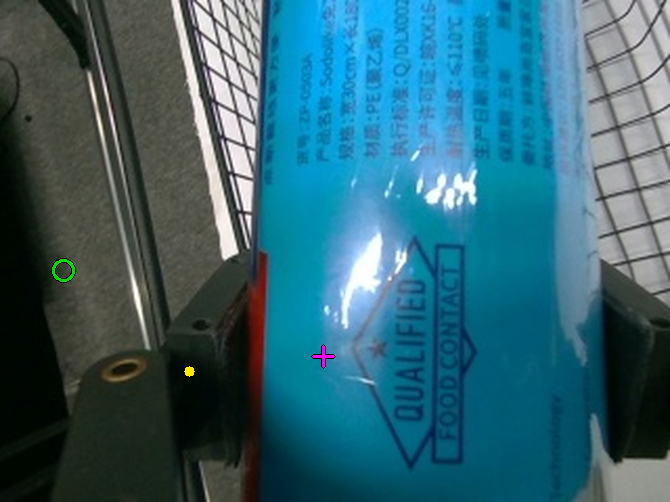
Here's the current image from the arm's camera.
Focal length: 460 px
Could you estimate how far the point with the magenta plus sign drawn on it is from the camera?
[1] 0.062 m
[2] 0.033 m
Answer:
1
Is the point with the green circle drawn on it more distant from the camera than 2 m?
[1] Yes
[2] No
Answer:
2
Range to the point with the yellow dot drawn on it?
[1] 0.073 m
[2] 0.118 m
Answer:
1
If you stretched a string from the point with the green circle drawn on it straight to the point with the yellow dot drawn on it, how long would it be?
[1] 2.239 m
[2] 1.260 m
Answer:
2
